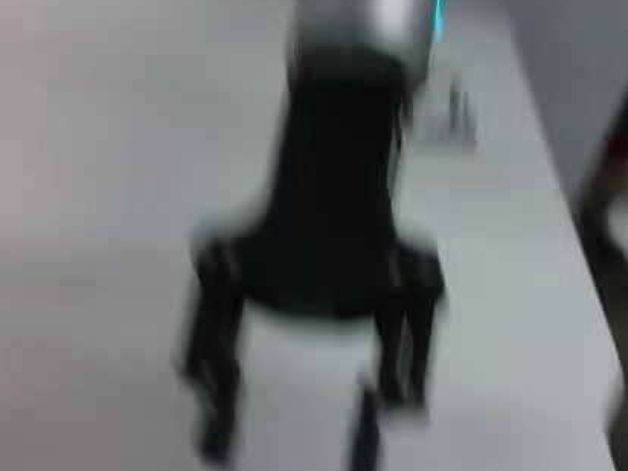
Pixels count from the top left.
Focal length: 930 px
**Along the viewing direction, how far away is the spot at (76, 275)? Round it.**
Roughly 49 centimetres.

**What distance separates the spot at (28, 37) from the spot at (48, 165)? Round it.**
Roughly 13 centimetres in a straight line.

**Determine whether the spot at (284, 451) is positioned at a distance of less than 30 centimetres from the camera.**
no

